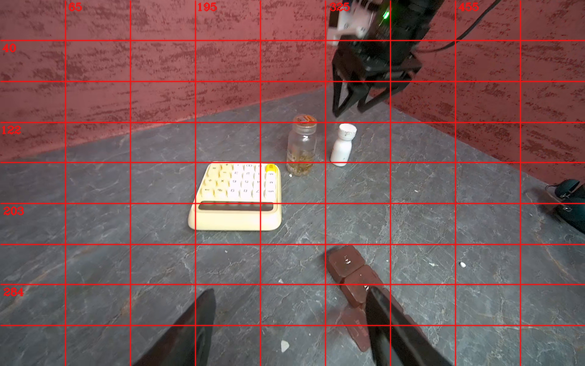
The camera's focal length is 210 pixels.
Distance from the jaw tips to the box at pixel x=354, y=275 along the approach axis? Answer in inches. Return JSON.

{"estimate_in": 4.1}

